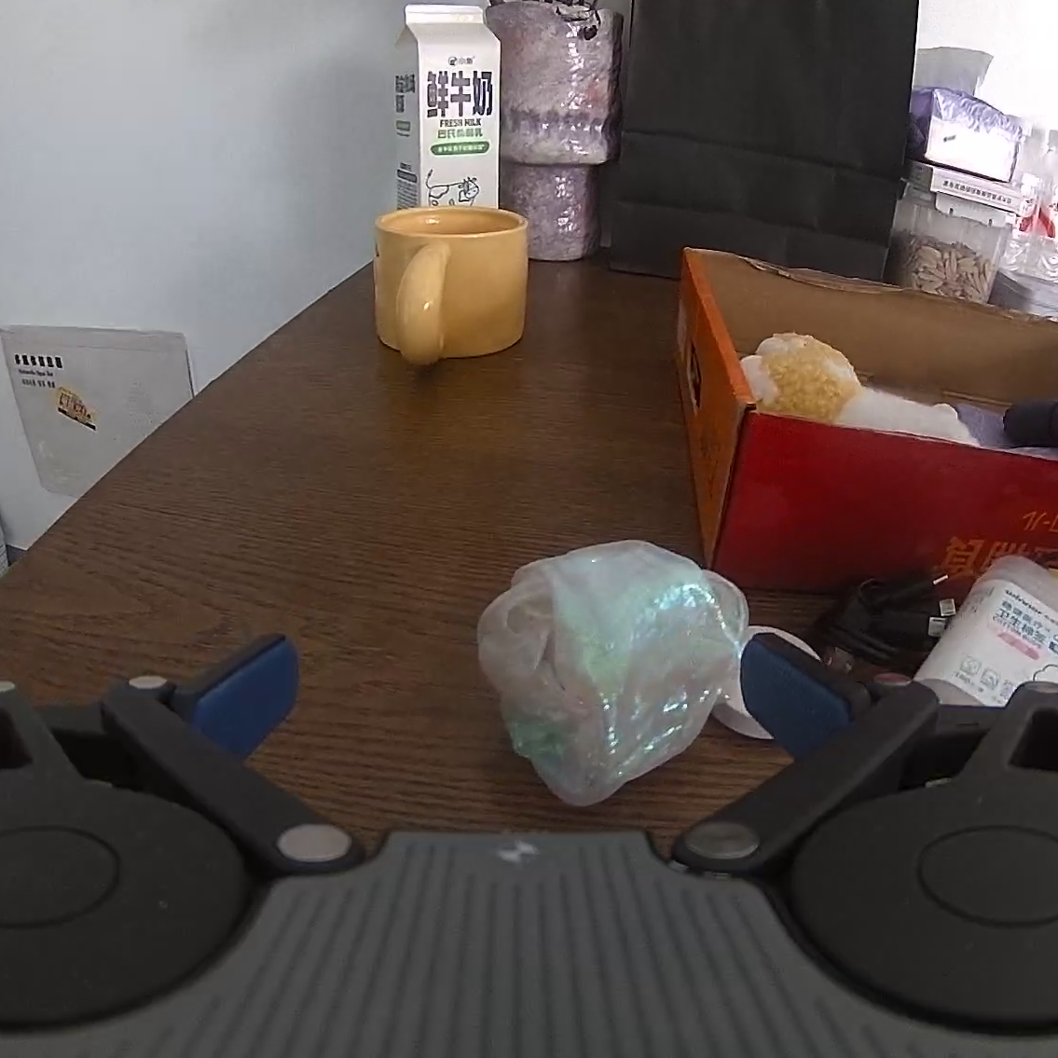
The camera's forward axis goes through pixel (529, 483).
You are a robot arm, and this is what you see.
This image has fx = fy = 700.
### Hey, could you tell me where the yellow mug sits relative to the gripper camera? Give me x, y, z in millimetres, with the axes defined as x right, y down, z forward.
(-40, -99, 386)

### Give three numbers, x, y, z, in millimetres: the position of the plush toy relative to the camera, with axes x right, y down, z forward.
(116, -37, 267)

